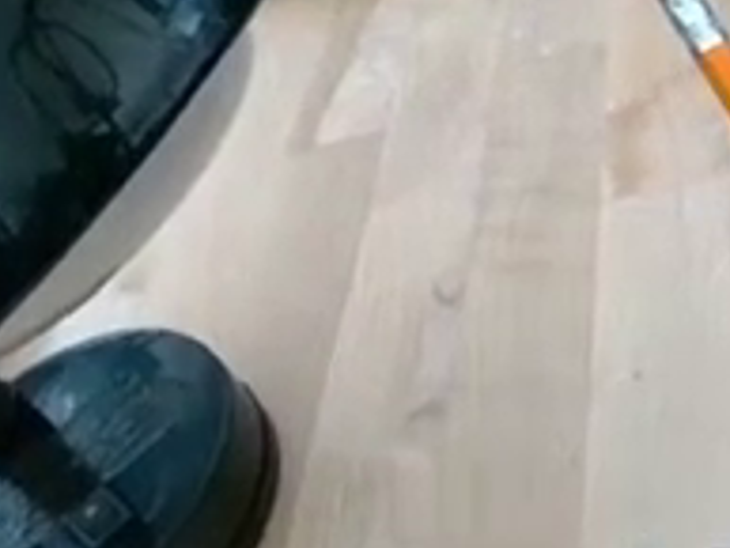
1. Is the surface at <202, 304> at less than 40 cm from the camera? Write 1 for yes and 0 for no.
0
